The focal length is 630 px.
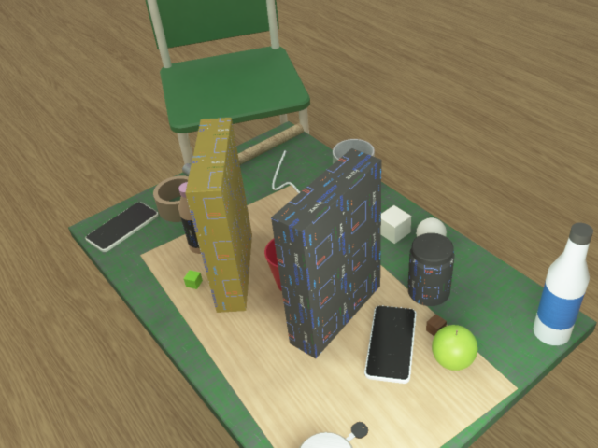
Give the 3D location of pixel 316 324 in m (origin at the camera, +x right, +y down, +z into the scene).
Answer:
(0.027, 0.157, 0.985)

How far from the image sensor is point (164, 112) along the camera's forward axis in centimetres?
284.2

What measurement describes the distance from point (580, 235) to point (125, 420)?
1.287 meters

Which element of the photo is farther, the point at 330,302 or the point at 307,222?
the point at 330,302

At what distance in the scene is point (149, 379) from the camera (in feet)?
5.841

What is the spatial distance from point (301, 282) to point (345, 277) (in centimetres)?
11.1

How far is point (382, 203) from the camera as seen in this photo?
1312mm

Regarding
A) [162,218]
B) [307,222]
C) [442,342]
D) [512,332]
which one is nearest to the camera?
[307,222]

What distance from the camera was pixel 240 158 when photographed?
143.6 centimetres

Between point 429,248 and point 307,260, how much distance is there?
256 mm

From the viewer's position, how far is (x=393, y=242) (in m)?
1.217

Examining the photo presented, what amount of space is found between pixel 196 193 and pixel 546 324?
1.931 ft

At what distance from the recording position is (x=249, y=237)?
1.234 metres

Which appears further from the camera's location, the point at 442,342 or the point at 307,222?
the point at 442,342

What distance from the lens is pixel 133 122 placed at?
2.797 m

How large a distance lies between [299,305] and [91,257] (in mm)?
518

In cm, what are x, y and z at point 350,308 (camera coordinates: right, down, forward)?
(8.9, 14.4, 107.1)

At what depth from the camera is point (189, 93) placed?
203.0cm

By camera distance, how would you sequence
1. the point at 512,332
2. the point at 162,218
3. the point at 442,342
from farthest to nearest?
1. the point at 162,218
2. the point at 512,332
3. the point at 442,342

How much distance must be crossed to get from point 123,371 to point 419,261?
1.098m

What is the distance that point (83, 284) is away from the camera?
2080 mm

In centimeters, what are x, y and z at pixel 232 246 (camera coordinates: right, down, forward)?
(-10.7, 3.7, 101.7)
